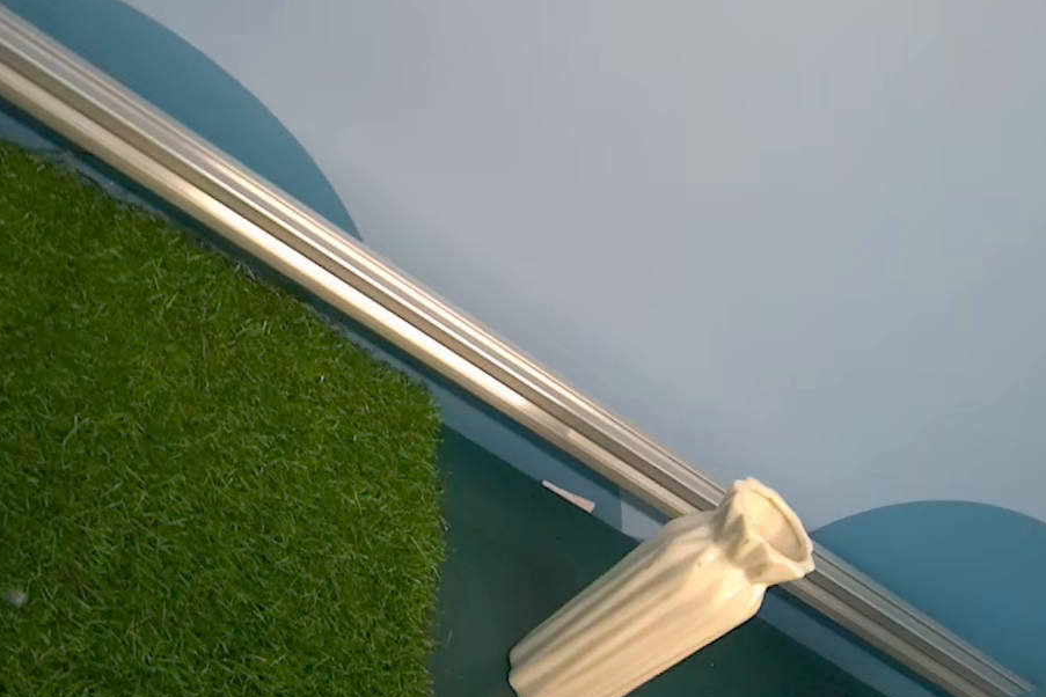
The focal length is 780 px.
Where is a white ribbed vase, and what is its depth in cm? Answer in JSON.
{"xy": [685, 586], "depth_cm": 36.3}
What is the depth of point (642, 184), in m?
0.46
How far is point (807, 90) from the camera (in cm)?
40.8
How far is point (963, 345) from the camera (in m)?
0.48
